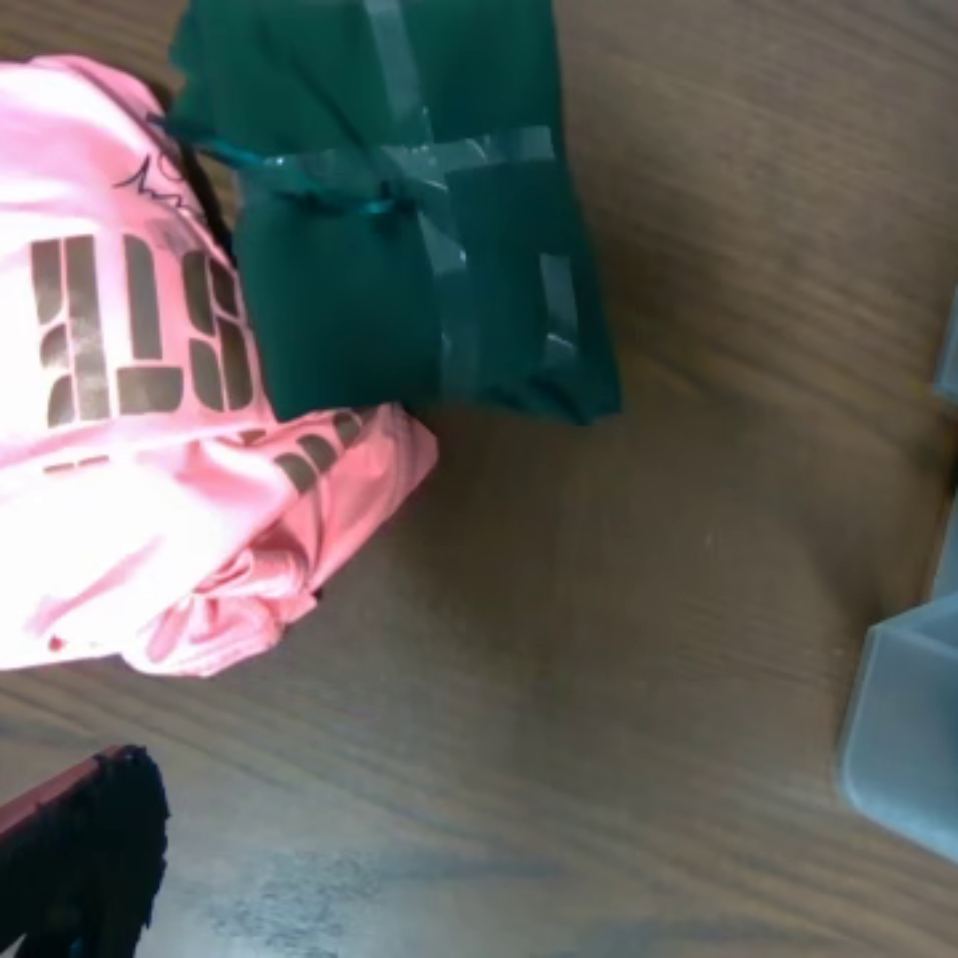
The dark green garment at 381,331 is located 206 mm from the end effector's fingertips.
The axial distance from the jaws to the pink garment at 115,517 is 158 mm.
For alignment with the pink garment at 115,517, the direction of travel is left.
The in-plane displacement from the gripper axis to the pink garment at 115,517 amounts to 134 mm left and 52 mm down.
